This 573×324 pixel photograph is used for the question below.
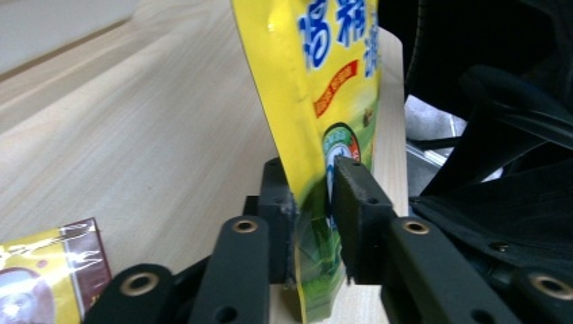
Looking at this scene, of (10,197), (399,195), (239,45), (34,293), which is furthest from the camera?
(239,45)

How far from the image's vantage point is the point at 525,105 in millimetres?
350

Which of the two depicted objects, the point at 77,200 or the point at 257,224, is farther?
the point at 77,200

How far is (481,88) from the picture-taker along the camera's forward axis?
360mm

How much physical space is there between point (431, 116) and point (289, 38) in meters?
1.786

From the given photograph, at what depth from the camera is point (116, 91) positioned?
19.7 cm

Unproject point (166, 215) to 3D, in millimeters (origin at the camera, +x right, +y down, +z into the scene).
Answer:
(-65, 29, 160)

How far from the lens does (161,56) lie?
0.774 ft

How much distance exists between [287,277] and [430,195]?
18.68 inches

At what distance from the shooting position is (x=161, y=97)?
0.209 metres

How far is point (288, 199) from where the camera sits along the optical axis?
82mm

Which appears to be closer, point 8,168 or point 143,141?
point 8,168

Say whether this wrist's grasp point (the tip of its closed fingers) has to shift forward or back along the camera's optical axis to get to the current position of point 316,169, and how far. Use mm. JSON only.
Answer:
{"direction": "back", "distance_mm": 23}

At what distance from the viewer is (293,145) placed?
8.3cm

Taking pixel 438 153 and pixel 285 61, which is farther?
pixel 438 153

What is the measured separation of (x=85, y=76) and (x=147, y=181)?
3.66 inches

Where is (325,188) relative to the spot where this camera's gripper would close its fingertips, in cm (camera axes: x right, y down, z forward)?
(0.3, 0.1, -1.7)

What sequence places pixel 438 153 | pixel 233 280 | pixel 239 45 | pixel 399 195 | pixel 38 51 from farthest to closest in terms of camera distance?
pixel 438 153, pixel 239 45, pixel 399 195, pixel 38 51, pixel 233 280

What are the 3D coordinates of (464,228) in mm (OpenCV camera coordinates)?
(200, 75, 328)

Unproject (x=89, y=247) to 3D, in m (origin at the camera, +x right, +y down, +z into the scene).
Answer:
(-0.078, 0.034, 0.115)

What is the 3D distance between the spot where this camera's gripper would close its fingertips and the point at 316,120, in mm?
29

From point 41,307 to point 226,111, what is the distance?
0.519 ft

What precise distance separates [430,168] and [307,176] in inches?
56.27

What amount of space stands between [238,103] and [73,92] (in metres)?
0.109

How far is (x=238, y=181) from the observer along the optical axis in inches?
7.49

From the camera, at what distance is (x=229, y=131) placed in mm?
213

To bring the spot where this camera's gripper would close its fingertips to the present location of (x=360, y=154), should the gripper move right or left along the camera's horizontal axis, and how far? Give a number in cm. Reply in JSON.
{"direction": "right", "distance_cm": 2.5}
